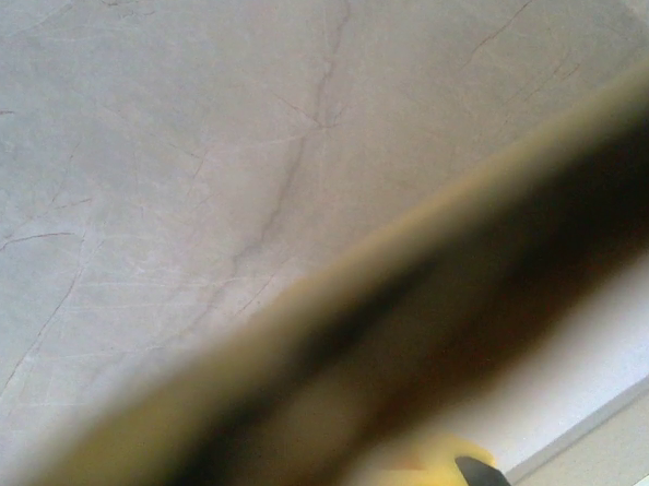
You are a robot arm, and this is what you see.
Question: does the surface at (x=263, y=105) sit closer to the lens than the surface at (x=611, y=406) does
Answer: Yep

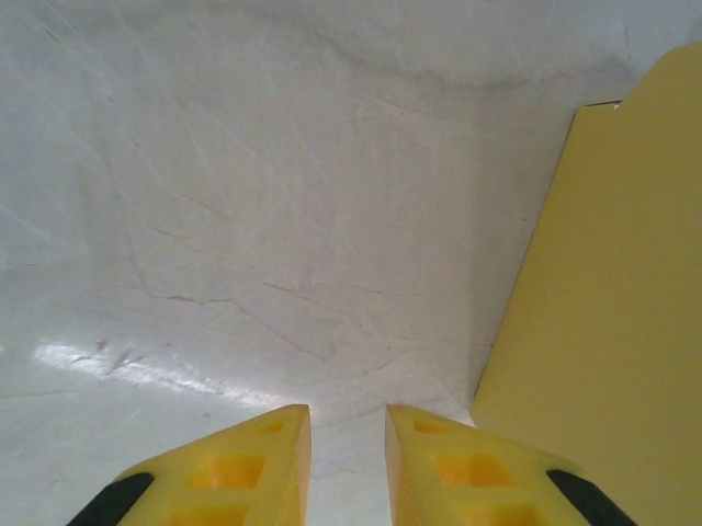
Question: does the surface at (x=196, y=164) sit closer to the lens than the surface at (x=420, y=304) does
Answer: Yep

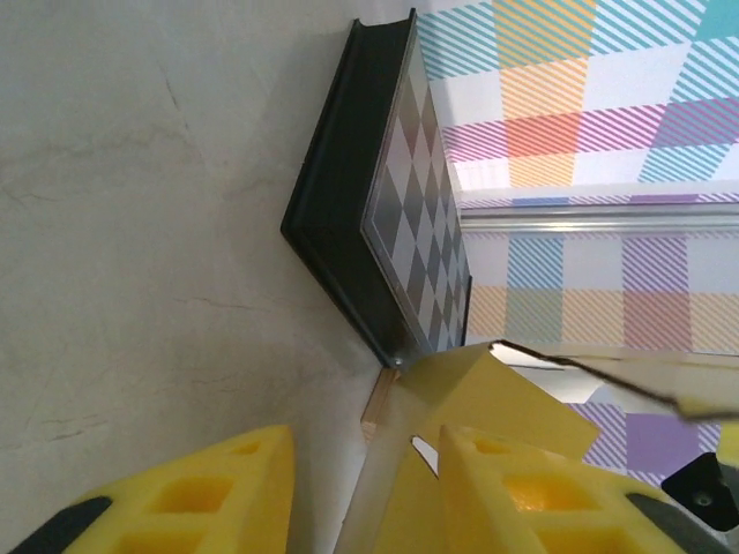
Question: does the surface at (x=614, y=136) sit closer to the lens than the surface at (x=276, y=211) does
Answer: Nope

